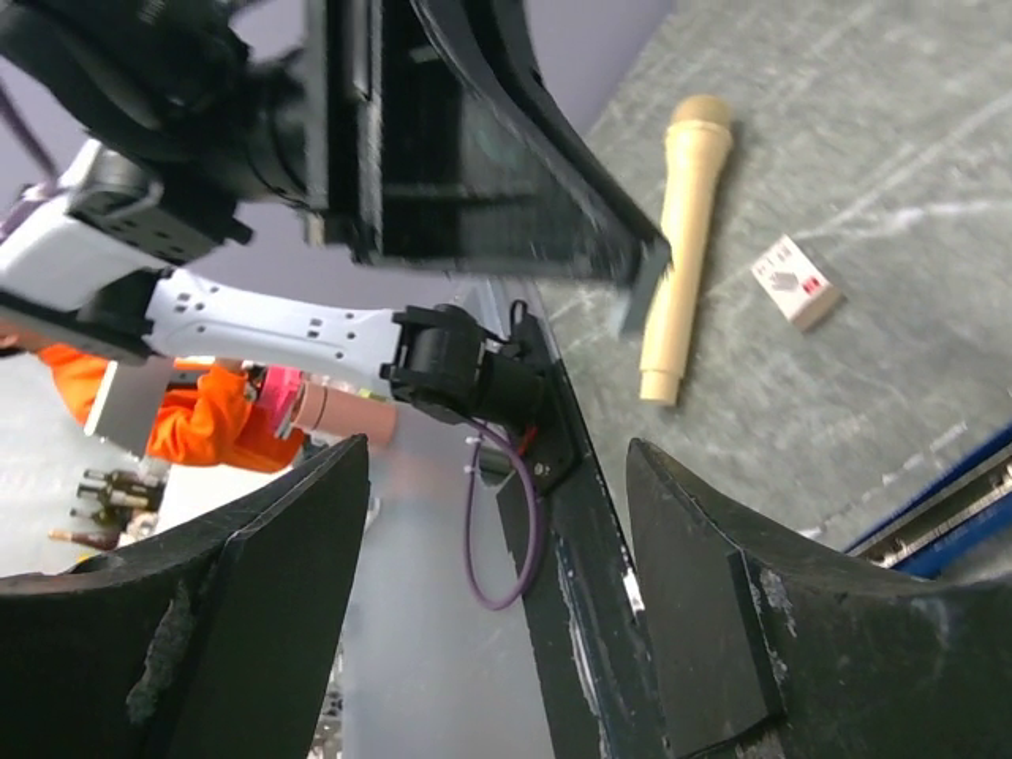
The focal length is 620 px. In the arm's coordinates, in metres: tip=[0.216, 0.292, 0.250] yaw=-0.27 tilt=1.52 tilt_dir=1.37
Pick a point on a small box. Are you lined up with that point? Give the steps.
Small box: at (799, 288)
Where the gripper would land, going straight down: (972, 604)
Error right in the image: about -0.016 m
Error up in the image: about 0.179 m
Image right, in the arm's axes = (cos(yaw), sin(yaw)) = (cos(-0.27), sin(-0.27)) = (0.964, -0.267)
Image up, in the arm's axes = (-sin(yaw), cos(yaw)) = (0.267, 0.964)
Move = error right * image right + error up * image up = -0.016 * (0.964, -0.267) + 0.179 * (0.267, 0.964) = (0.032, 0.177) m
Goal = tip + move = (0.216, 0.292) + (0.032, 0.177) = (0.248, 0.469) m
Distance to move = sqrt(0.032^2 + 0.177^2) = 0.180 m
Lined up (within 0.02 m)? 0.180 >= 0.02, so no
